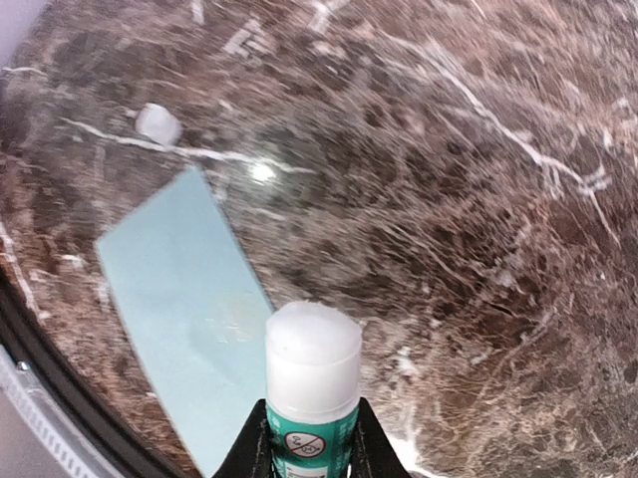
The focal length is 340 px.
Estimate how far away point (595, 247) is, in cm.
17.3
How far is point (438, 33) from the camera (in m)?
0.21
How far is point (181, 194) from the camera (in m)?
0.23
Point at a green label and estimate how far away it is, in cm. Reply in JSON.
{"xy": [306, 450], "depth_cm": 7.1}
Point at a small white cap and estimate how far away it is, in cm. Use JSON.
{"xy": [313, 341], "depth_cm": 6.6}
